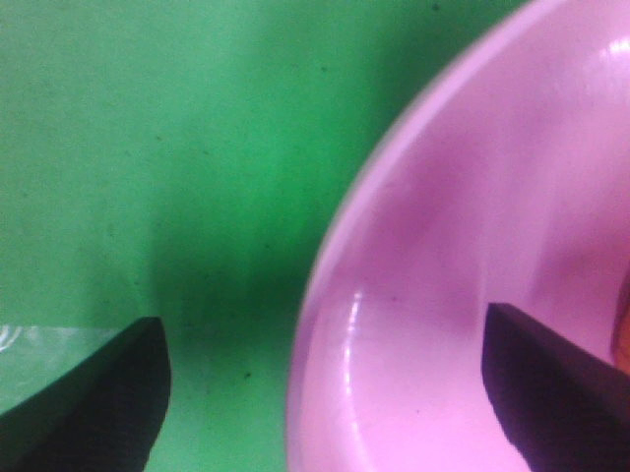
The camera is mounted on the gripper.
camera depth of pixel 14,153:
115 mm
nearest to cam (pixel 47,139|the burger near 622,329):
pixel 47,139
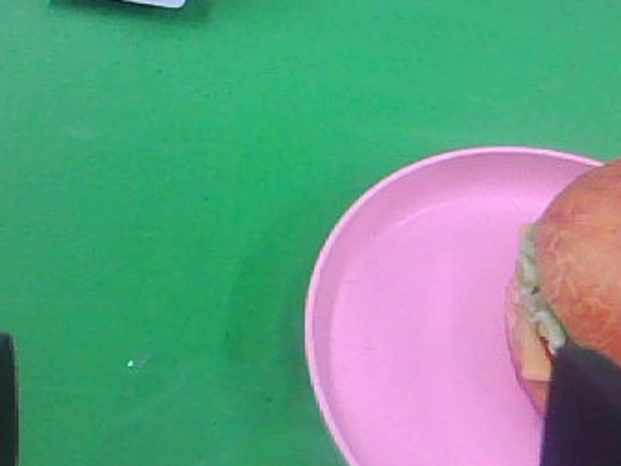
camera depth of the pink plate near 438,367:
390 mm
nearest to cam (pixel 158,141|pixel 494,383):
pixel 494,383
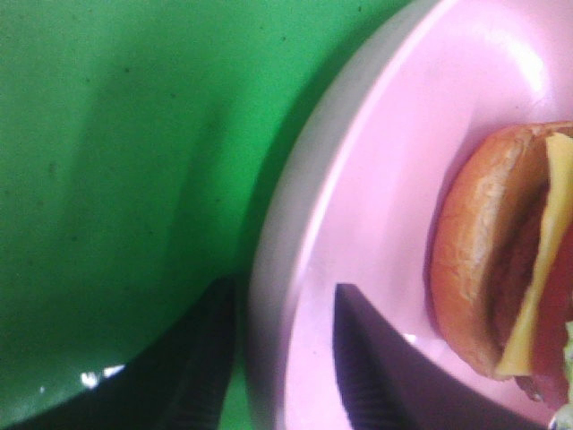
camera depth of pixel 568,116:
190 mm
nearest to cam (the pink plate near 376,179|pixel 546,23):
the pink plate near 376,179
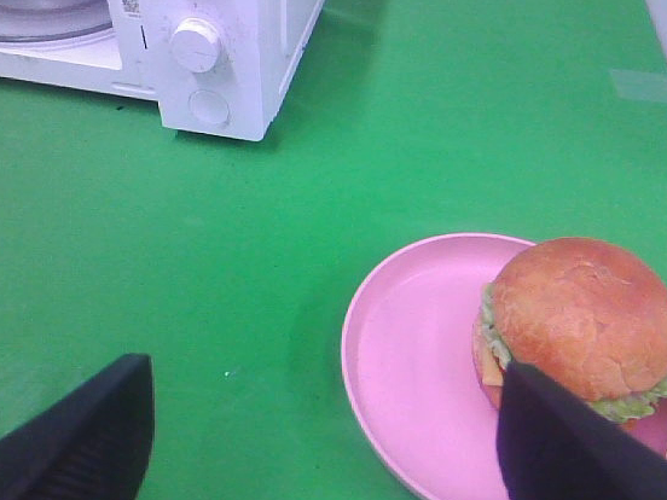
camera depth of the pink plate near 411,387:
379 mm
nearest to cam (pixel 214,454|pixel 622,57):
pixel 214,454
